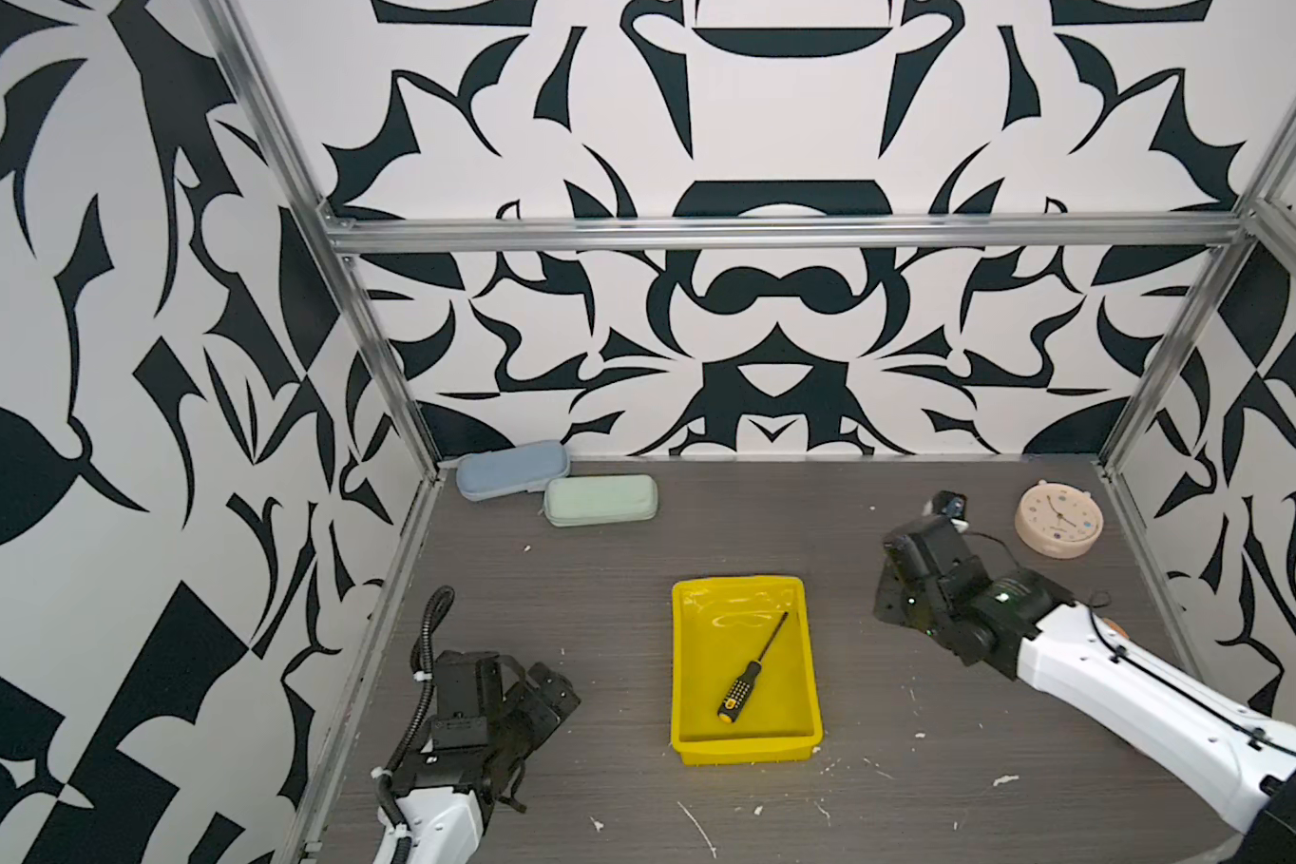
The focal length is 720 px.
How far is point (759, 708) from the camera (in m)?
0.941
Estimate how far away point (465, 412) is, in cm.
120.2
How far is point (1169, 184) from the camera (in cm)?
92.3
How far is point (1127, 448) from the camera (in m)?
1.223
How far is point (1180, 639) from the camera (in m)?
1.060
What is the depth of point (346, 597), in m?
1.037
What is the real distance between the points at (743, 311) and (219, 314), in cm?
64.4
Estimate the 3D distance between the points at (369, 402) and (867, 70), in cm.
83.5
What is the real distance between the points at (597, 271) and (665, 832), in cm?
75.0
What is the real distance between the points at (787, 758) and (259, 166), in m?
0.958
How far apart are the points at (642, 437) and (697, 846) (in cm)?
68.5
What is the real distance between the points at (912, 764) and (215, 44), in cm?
113.4
